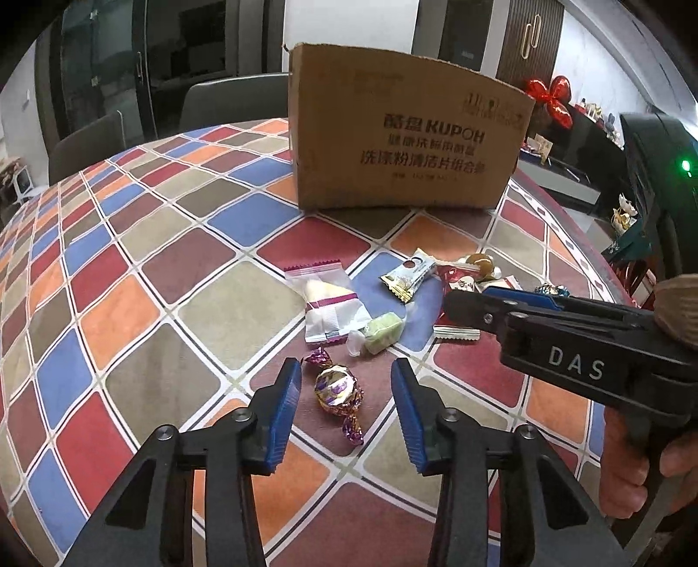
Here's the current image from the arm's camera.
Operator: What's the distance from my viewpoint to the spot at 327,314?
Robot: 15.8 cm.
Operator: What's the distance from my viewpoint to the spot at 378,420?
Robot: 12.9 cm.
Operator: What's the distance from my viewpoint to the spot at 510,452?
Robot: 6.1 cm.
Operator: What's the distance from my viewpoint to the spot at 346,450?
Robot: 11.8 cm.
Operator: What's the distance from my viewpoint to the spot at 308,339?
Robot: 15.3 cm.
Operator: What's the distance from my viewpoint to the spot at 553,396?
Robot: 13.8 cm.
